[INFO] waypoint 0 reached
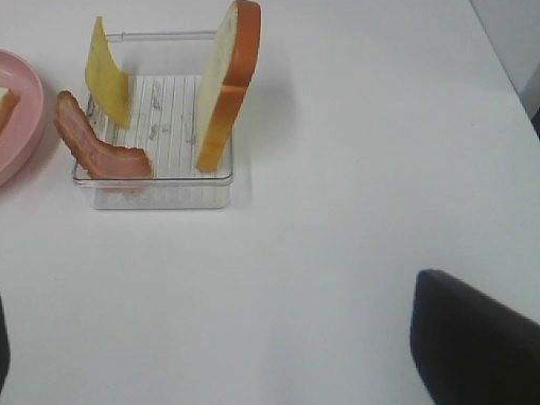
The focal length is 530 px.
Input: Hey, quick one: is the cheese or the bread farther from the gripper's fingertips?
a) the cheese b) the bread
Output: a)
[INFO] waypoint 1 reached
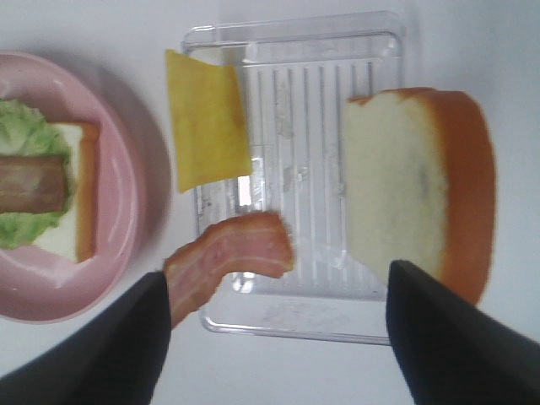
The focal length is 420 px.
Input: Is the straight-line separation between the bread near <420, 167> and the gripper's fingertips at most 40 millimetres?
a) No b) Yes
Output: a)
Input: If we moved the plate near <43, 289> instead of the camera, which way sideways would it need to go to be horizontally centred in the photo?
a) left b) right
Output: b)
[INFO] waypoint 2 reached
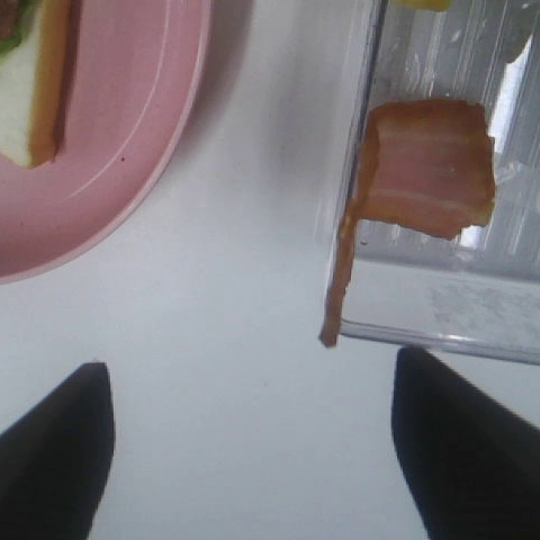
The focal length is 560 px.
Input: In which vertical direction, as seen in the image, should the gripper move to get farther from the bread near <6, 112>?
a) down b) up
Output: a)
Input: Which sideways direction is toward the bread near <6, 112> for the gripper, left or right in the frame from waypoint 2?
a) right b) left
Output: b)
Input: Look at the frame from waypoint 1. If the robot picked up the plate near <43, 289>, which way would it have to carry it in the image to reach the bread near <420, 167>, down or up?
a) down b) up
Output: b)
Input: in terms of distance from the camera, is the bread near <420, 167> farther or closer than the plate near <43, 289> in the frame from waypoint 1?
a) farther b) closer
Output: b)
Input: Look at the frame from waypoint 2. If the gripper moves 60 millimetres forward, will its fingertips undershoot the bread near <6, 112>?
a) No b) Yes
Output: b)
